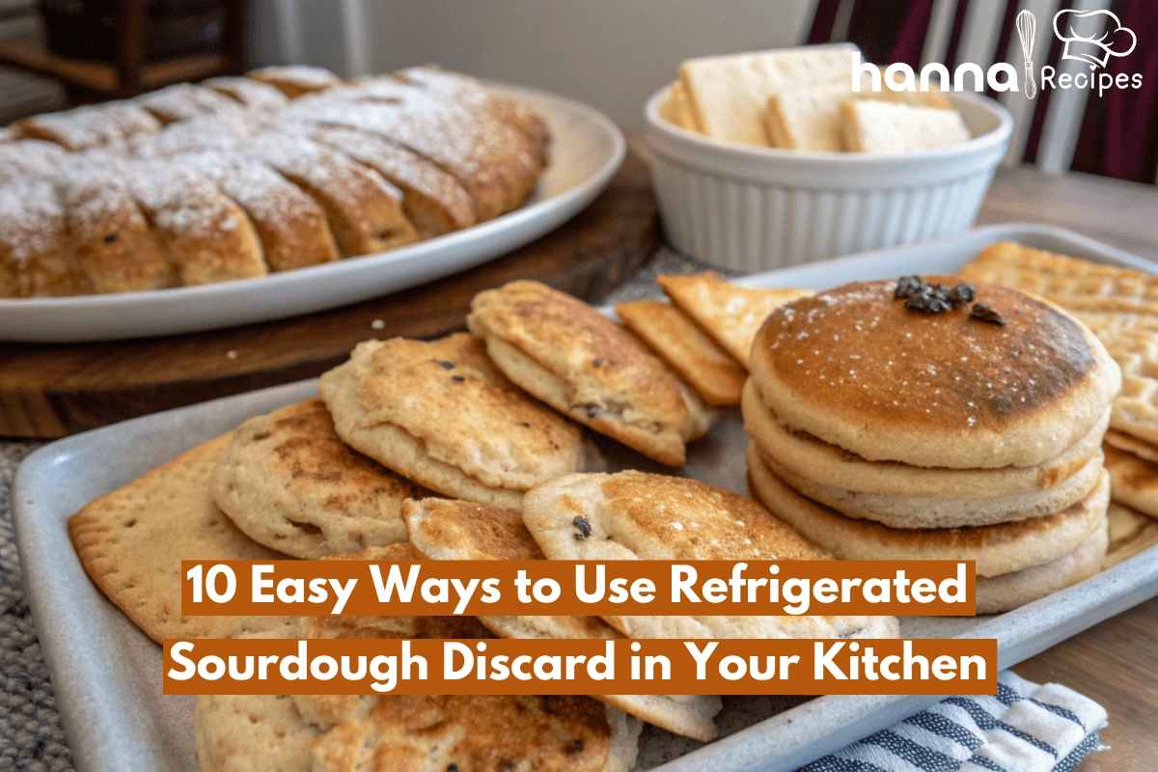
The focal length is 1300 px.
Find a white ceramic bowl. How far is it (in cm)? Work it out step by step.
Pixel: (816, 191)
Edges: (660, 202), (990, 178)
Size in pixels = sqrt((990 - 660)^2 + (202 - 178)^2) = 331 px
Actual size: about 12.8 cm
Depth = focal length * actual size / size in pixels = 1300 * 12.8 / 331 = 50.3 cm
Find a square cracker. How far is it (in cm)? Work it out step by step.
Pixel: (161, 540)
Edges: (138, 626), (193, 448)
Size in pixels = sqrt((193 - 138)^2 + (626 - 448)^2) = 186 px
Actual size: about 4.6 cm
Depth = focal length * actual size / size in pixels = 1300 * 4.6 / 186 = 32.2 cm
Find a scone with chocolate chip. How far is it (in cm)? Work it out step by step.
Pixel: (448, 419)
Edges: (323, 375), (575, 470)
Size in pixels = sqrt((575 - 323)^2 + (470 - 375)^2) = 269 px
Actual size: about 6.9 cm
Depth = focal length * actual size / size in pixels = 1300 * 6.9 / 269 = 33.3 cm
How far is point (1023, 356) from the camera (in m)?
0.32
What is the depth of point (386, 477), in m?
0.33
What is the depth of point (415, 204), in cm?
51.2
